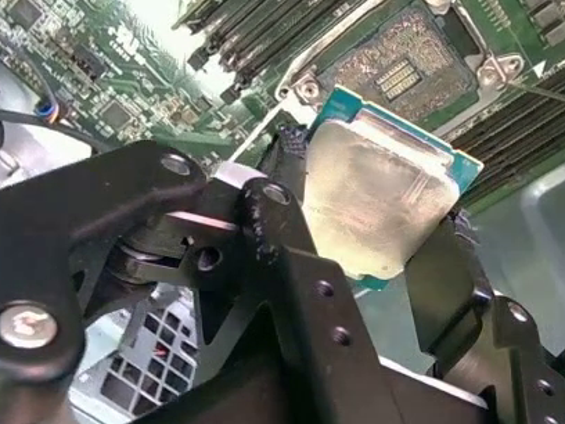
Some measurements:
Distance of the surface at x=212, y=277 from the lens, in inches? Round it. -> 4 in
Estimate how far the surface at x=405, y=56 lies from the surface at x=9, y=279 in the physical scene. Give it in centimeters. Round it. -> 22 cm
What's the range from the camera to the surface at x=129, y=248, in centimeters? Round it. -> 10 cm
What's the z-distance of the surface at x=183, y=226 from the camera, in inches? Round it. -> 4 in
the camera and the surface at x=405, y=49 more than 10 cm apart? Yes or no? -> yes
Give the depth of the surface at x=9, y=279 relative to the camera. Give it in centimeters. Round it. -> 7 cm
